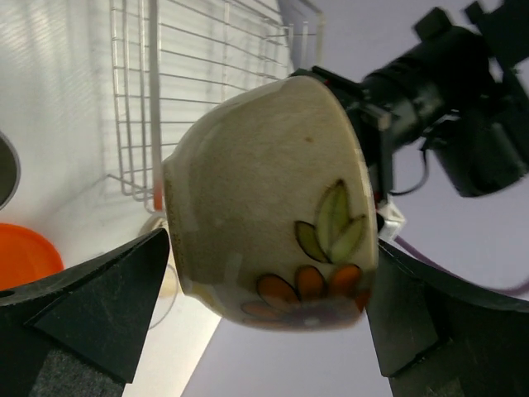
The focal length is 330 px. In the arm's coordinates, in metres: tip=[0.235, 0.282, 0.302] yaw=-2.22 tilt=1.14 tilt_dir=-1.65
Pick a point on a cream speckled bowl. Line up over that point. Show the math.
Cream speckled bowl: at (270, 206)
Going straight down, the gripper lands at: (21, 172)
Offset right in the picture ≈ -0.027 m (measured in the arm's xy plane; from this camera angle, the point appears right of the landing spot)
Offset up in the picture ≈ 0.029 m (measured in the arm's xy plane; from this camera angle, the point appears below the landing spot)
Picture right, in the arm's axes = (cos(yaw), sin(yaw)) = (cos(-2.22), sin(-2.22)) = (-0.605, -0.797)
Picture up, in the arm's axes = (-sin(yaw), cos(yaw)) = (0.797, -0.605)
Move = offset right * picture right + offset up * picture up = -0.027 * (-0.605, -0.797) + 0.029 * (0.797, -0.605) = (0.039, 0.004) m
Goal = tip + move = (0.235, 0.282) + (0.039, 0.004) = (0.274, 0.286) m
Length of the move = sqrt(0.039^2 + 0.004^2) = 0.039 m
Lined up before moving (within 0.02 m)? 0.039 >= 0.02, so no
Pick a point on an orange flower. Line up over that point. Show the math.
Orange flower: at (311, 305)
Going straight down, the gripper lands at: (21, 172)
Offset right in the picture ≈ -0.027 m (measured in the arm's xy plane; from this camera angle, the point appears right of the landing spot)
Offset up in the picture ≈ -0.004 m
Picture right, in the arm's axes = (cos(yaw), sin(yaw)) = (cos(-2.22), sin(-2.22)) = (-0.605, -0.797)
Picture up, in the arm's axes = (-sin(yaw), cos(yaw)) = (0.797, -0.605)
Move = offset right * picture right + offset up * picture up = -0.027 * (-0.605, -0.797) + (-0.004) * (0.797, -0.605) = (0.013, 0.024) m
Goal = tip + move = (0.235, 0.282) + (0.013, 0.024) = (0.248, 0.306) m
Length of the move = sqrt(0.013^2 + 0.024^2) = 0.027 m
Lined up before moving (within 0.02 m)? 0.027 >= 0.02, so no
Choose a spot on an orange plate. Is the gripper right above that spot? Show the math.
Orange plate: at (30, 258)
Going straight down, the gripper lands at: (21, 172)
Offset right in the picture ≈ 0.013 m
Offset up in the picture ≈ -0.105 m
Picture right, in the arm's axes = (cos(yaw), sin(yaw)) = (cos(-2.22), sin(-2.22)) = (-0.605, -0.797)
Picture up, in the arm's axes = (-sin(yaw), cos(yaw)) = (0.797, -0.605)
Move = offset right * picture right + offset up * picture up = 0.013 * (-0.605, -0.797) + (-0.105) * (0.797, -0.605) = (-0.092, 0.053) m
Goal = tip + move = (0.235, 0.282) + (-0.092, 0.053) = (0.143, 0.335) m
Length of the move = sqrt((-0.092)^2 + 0.053^2) = 0.106 m
Lined up (within 0.02 m)? 0.106 >= 0.02, so no
